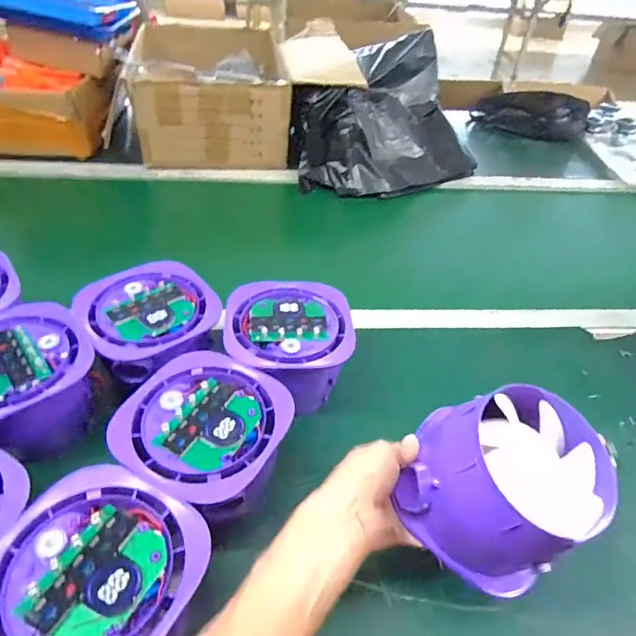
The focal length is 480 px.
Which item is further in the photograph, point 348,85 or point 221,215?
point 221,215

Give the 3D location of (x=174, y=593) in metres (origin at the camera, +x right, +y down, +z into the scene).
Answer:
(-0.098, 0.188, 0.331)

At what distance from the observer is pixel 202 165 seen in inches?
38.32

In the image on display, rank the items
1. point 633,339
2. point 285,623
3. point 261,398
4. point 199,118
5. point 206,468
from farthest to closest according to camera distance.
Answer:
point 199,118 > point 633,339 > point 261,398 > point 206,468 > point 285,623

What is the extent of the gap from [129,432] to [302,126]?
2.375 feet

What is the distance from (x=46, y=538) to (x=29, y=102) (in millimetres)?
857

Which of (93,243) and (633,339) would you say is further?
(93,243)

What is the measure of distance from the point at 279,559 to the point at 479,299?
41.81 inches

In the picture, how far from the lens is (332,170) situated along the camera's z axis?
957 mm

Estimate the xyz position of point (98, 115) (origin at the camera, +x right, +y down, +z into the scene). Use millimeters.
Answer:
(-438, -403, 966)

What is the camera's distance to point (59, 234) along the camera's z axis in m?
0.987

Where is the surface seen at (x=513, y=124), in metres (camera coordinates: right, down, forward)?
(0.507, -0.502, 1.255)

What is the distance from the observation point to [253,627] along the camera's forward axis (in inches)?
11.18

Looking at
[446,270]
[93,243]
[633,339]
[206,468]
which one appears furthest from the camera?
[446,270]

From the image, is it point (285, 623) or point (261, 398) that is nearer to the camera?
point (285, 623)

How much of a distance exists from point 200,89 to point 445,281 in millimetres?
728

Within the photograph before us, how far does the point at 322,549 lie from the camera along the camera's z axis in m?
0.322

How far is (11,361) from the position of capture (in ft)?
1.520

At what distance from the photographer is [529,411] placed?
39.3 centimetres

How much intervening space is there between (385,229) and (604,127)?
623mm

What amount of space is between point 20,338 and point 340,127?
26.76 inches

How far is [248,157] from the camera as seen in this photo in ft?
3.193

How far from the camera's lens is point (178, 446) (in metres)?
0.408
